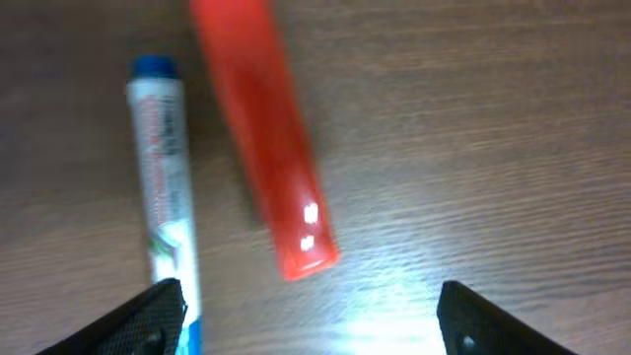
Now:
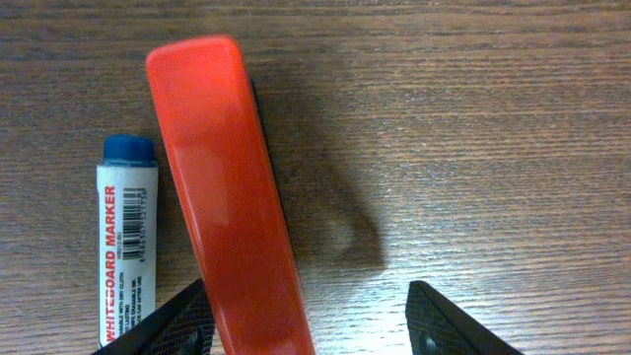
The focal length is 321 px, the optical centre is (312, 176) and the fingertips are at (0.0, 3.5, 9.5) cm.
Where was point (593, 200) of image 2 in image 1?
[515, 95]
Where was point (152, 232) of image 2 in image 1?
[184, 133]
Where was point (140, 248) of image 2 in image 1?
[178, 145]
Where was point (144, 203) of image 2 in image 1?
[177, 110]
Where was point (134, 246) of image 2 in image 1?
[173, 144]
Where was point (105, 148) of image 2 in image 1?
[139, 66]
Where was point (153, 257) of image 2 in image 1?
[187, 153]
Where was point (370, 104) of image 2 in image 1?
[345, 24]
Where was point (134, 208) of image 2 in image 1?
[171, 113]
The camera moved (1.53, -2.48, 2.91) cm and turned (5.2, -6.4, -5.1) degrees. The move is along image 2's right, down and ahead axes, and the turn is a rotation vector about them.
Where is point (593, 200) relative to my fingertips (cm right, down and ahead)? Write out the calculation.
Same point in image 1: (515, 95)
Lens distortion: small
Without the rotation = (515, 95) rotated by (-5.2, 6.4, 5.1) degrees = (571, 141)
Parallax in y = 141 - 200 = -59 px
Pixels from centre = 141 - 176 = -35 px
Depth = (focal length × move down - pixels from centre × move ahead) / parallax = (321 × (-2.48) - (-35) × 2.91) / (-59) = (-796.08 - (-101.85)) / (-59) = -694.23 / (-59) = 11.8 cm
Right of the camera = (x - centre x) × depth / focal length = (593 - 312) × 11.8 / 321 = 10.3 cm
Down from the camera = (y - centre y) × depth / focal length = (200 - 176) × 11.8 / 321 = 0.9 cm
From the fingertips = (right, down, depth) - fingertips = (10.3, 0.9, 11.8) - (0.0, 3.5, 9.5) = (10.3, -2.6, 2.3) cm
Between the fingers? no
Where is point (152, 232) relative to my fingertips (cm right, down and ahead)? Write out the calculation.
Same point in image 1: (184, 133)
Lens distortion: small
Without the rotation = (184, 133) rotated by (-5.2, 6.4, 5.1) degrees = (228, 154)
Parallax in y = 154 - 232 = -78 px
Pixels from centre = 154 - 176 = -22 px
Depth = (focal length × move down - pixels from centre × move ahead) / parallax = (321 × (-2.48) - (-22) × 2.91) / (-78) = (-796.08 - (-64.02)) / (-78) = -732.06 / (-78) = 9.4 cm
Right of the camera = (x - centre x) × depth / focal length = (152 - 312) × 9.4 / 321 = -4.7 cm
Down from the camera = (y - centre y) × depth / focal length = (232 - 176) × 9.4 / 321 = 1.6 cm
From the fingertips = (right, down, depth) - fingertips = (-4.7, 1.6, 9.4) - (0.0, 3.5, 9.5) = (-4.7, -1.9, -0.1) cm
Between the fingers? maybe
